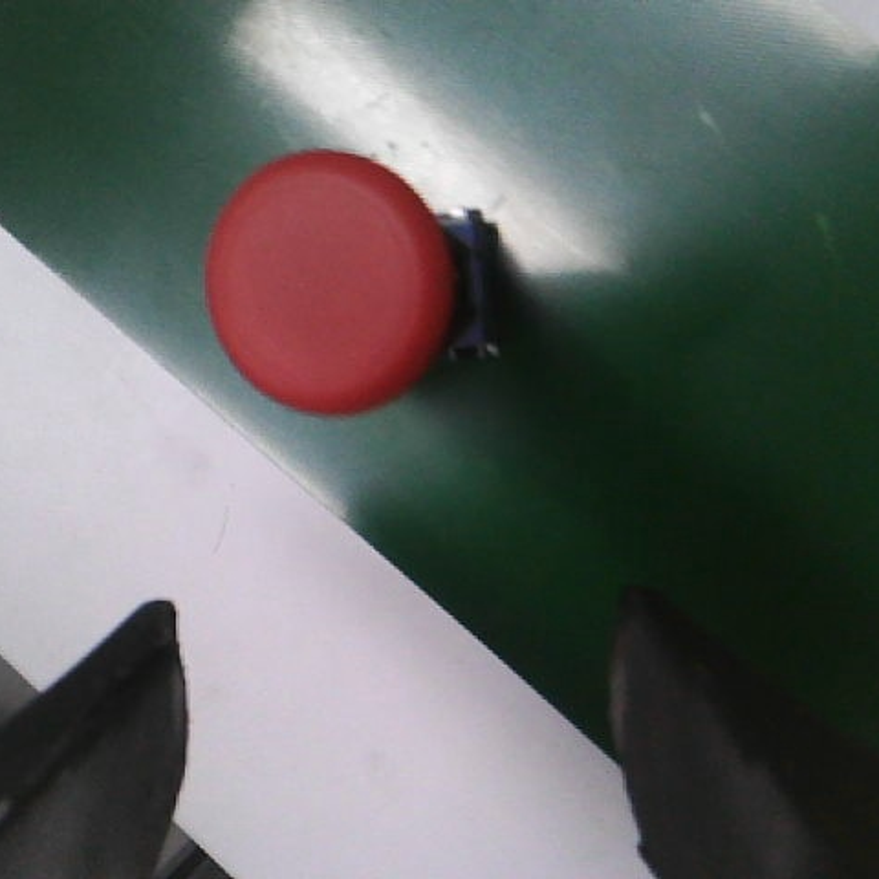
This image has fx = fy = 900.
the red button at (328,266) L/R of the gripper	Left.
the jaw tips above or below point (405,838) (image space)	Above.
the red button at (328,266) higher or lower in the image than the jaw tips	Higher.
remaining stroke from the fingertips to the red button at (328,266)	3.5 centimetres.
